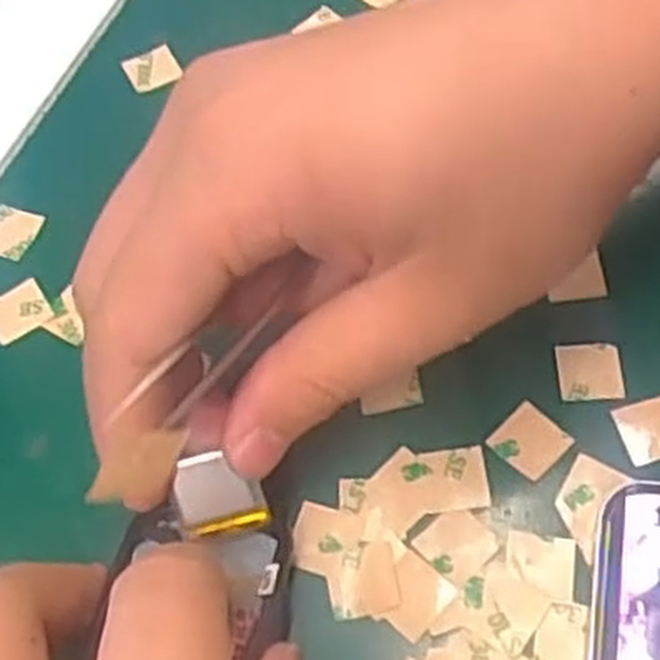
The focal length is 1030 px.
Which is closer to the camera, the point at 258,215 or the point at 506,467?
the point at 258,215

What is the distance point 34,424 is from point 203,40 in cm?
13.7

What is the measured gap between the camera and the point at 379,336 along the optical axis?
0.652 feet

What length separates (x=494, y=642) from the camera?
0.218 meters

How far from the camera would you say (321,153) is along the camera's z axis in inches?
6.76

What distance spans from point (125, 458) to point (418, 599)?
0.261 feet

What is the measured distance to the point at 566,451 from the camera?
24.0 cm

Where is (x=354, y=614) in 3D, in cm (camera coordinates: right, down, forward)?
(0.6, 6.1, 22.5)

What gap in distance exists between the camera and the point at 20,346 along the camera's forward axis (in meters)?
0.268

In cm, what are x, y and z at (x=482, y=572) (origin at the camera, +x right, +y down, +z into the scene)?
(3.3, 5.3, 22.6)

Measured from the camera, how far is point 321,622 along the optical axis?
22.5 centimetres

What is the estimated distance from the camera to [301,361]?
0.673 ft

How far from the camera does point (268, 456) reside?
21.3 centimetres

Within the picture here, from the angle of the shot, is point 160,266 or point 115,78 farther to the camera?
point 115,78

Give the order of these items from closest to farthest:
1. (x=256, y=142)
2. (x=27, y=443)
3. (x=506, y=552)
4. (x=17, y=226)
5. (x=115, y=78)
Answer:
(x=256, y=142) < (x=506, y=552) < (x=27, y=443) < (x=17, y=226) < (x=115, y=78)

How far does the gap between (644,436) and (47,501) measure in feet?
0.459

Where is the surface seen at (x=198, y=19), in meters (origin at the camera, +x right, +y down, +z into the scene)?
(-0.042, -0.100, 0.327)

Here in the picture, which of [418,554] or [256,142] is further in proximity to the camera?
[418,554]

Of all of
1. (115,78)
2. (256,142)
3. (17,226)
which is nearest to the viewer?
(256,142)

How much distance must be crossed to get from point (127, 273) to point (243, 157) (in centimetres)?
3.1

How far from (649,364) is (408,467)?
6.6 centimetres

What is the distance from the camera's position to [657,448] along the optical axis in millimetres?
238
